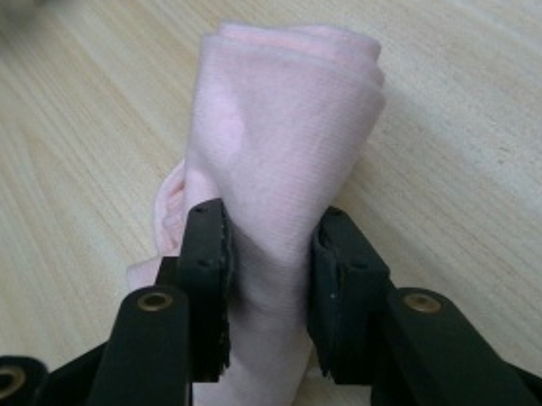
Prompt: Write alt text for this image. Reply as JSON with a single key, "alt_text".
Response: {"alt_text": "Black gripper jaws on either side of a folded pale pink cloth on a light wood-grain surface"}

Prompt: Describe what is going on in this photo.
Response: A black two-fingered gripper reaches in from the bottom of the view, with its jaws on either side of a folded, pale pink cloth. The cloth rests on a light surface with a wood-grain pattern. Nothing else stands out in the scene.

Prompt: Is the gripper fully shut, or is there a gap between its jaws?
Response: It is partly open, with a gap between its jaws.

Prompt: Distance, the folded pink cloth located at 284,125 to the surface at 315,90?
Response: around 0.3 inches

Prompt: the surface at 465,37 or the folded pink cloth located at 284,125 nearer to camera
Response: the folded pink cloth located at 284,125

